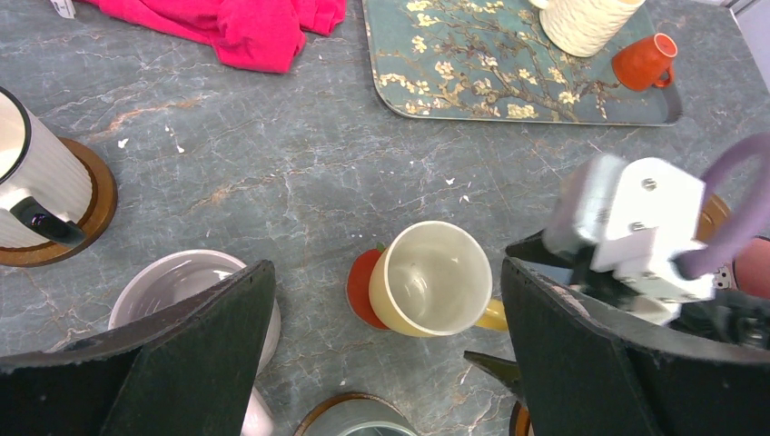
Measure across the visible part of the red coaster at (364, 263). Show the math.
Physical span ≈ 6.3 cm
Edges: (361, 255), (369, 323)
Apparent span = √((369 − 361)² + (323 − 255)²) = 68 px
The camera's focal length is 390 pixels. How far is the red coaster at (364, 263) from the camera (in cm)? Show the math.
Distance = focal length × physical span ÷ apparent span = 390 × 6.3 ÷ 68 = 36.1 cm
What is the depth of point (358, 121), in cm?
41.9
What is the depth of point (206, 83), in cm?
38.8
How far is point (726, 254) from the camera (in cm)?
13.3
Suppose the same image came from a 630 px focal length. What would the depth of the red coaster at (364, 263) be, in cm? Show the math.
Distance = focal length × physical span ÷ apparent span = 630 × 6.3 ÷ 68 = 58.4 cm
